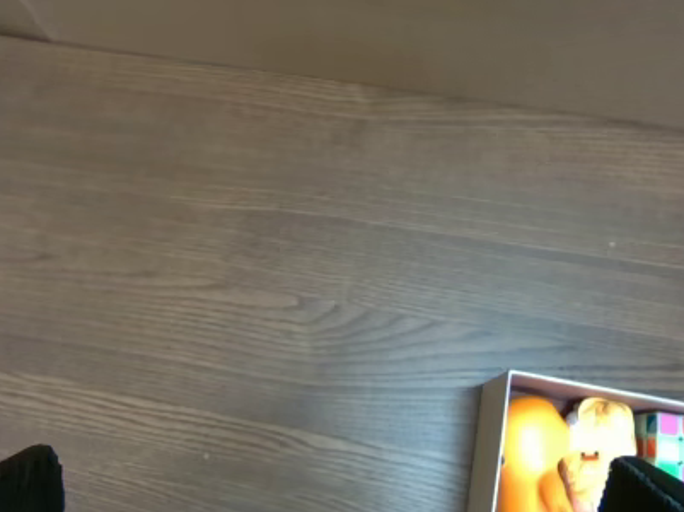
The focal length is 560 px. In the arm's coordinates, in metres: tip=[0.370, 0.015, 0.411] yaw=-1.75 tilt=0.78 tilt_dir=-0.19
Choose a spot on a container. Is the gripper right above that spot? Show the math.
Container: pixel (486, 480)
Where the gripper would land: (332, 466)
Error right in the image ≈ 0.120 m
Error up in the image ≈ -0.010 m
Image right, in the arm's axes = (cos(yaw), sin(yaw)) = (cos(-1.75), sin(-1.75)) = (-0.178, -0.984)
Image up, in the arm's axes = (-sin(yaw), cos(yaw)) = (0.984, -0.178)
Move = error right × image right + error up × image up = 0.120 × (-0.178, -0.984) + (-0.010) × (0.984, -0.178) = (-0.031, -0.116) m
Goal = tip + move = (0.370, 0.015) + (-0.031, -0.116) = (0.339, -0.101) m
Distance to move = √((-0.031)² + (-0.116)²) = 0.120 m
Lined up (within 0.02 m)? 0.120 ≥ 0.02, so no
